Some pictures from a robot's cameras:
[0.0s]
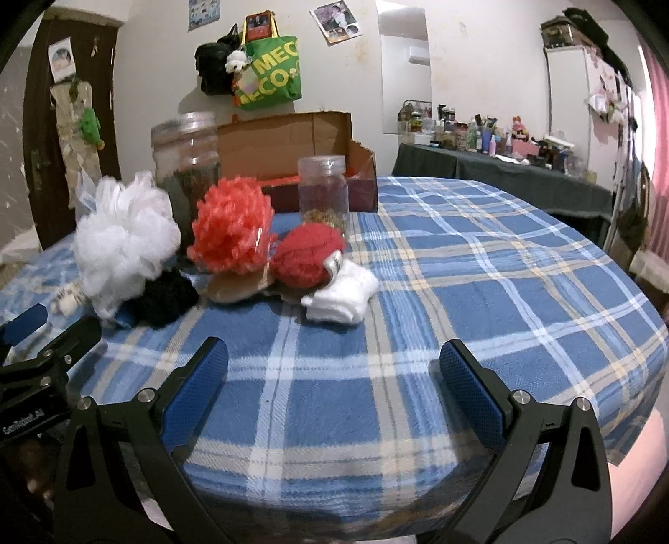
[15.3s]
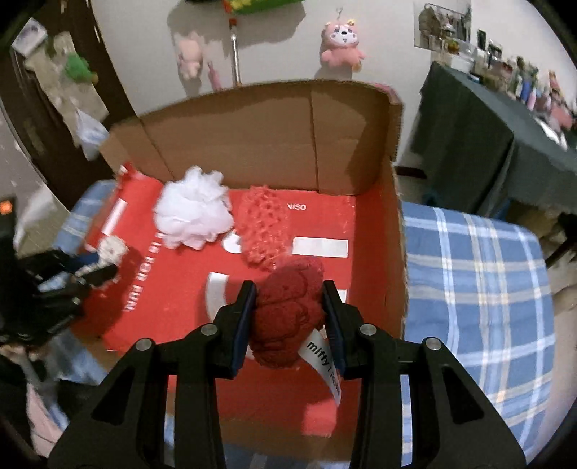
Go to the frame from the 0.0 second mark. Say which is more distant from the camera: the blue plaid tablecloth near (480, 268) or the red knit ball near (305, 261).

That's the blue plaid tablecloth.

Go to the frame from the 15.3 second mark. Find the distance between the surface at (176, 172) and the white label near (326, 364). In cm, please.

29.9 cm

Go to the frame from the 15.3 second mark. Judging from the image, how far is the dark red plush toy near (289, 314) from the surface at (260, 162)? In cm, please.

It comes to 19.3 cm.

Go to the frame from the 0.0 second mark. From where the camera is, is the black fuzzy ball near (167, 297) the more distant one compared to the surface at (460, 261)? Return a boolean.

false

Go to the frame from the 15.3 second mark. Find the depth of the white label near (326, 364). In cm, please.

About 9.1 cm.

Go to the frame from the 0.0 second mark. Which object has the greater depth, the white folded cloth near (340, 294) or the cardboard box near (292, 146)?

the cardboard box

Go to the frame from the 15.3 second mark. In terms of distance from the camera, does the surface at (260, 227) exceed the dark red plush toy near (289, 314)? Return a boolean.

true

